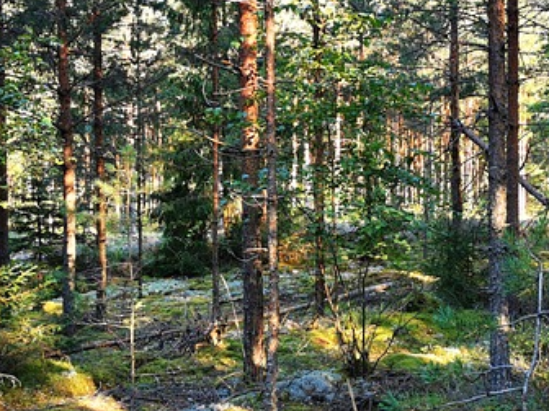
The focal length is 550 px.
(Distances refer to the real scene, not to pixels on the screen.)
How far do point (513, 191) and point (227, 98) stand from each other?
6.55 m

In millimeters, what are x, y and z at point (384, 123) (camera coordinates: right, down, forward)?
(1782, -1324, 8680)

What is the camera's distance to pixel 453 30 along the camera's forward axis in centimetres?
1451

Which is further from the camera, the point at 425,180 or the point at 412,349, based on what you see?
the point at 412,349

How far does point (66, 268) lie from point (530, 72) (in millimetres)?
10245

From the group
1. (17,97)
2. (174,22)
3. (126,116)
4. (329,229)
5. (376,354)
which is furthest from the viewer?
(126,116)

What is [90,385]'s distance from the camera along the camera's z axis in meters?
9.94

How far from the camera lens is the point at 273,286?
6.14 m

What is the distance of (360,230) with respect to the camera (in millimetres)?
7510

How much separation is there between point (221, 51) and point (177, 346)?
681 centimetres

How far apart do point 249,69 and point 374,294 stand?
325 inches

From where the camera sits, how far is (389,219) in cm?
733

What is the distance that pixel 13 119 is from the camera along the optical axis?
810 centimetres

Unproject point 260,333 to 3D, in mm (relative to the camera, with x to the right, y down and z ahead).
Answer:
(-181, 2020, 8901)

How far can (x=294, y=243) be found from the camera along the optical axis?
33.1ft

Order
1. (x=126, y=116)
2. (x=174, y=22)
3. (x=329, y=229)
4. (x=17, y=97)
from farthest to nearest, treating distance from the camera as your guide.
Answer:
1. (x=126, y=116)
2. (x=174, y=22)
3. (x=329, y=229)
4. (x=17, y=97)

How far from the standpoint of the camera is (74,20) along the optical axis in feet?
53.8

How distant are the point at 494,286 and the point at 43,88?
868cm

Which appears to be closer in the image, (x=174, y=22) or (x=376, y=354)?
(x=376, y=354)

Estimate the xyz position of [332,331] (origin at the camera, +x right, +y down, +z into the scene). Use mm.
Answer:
(1297, 2741, 12011)

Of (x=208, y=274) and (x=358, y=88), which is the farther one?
(x=208, y=274)

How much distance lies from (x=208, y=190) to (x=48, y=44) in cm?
995

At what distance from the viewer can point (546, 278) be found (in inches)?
261
